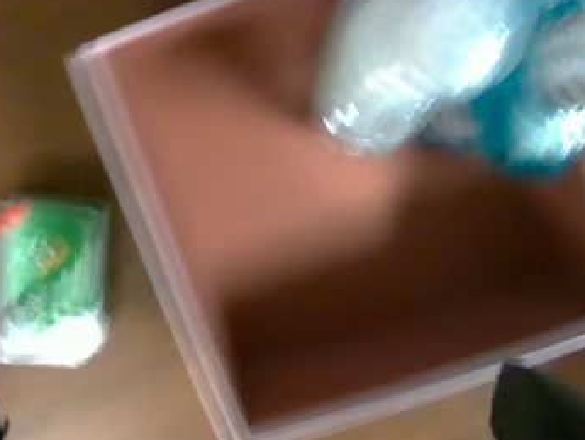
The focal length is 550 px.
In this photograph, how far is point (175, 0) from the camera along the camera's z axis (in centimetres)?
29.5

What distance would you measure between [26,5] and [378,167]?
0.715ft

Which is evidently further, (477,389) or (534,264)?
(477,389)

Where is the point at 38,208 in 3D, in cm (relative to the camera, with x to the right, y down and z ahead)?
(-13.9, -0.6, 29.1)

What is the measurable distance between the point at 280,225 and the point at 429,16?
174 mm

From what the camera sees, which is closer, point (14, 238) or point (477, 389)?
point (14, 238)

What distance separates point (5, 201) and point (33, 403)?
0.131 m

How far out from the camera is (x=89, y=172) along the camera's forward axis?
1.025ft

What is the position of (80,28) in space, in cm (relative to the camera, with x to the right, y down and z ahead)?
(-11.8, -10.7, 29.5)

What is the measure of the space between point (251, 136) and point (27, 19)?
14.0 centimetres

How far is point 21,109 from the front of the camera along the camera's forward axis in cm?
30.2

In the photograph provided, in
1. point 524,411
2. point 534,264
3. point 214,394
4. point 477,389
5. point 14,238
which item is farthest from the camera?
point 477,389

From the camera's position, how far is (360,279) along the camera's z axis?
336mm

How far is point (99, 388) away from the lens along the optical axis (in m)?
0.343

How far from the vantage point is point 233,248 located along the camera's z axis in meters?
0.327

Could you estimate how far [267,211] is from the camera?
0.324 meters

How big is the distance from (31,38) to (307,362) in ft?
0.784

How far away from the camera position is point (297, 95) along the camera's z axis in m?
0.310

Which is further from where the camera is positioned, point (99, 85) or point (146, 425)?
point (146, 425)

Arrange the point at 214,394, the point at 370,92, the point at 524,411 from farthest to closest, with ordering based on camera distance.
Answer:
1. the point at 214,394
2. the point at 370,92
3. the point at 524,411

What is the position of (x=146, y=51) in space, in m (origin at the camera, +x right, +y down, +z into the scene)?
(-0.081, -0.093, 0.297)

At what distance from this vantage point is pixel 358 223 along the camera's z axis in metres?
0.329

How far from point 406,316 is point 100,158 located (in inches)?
7.95
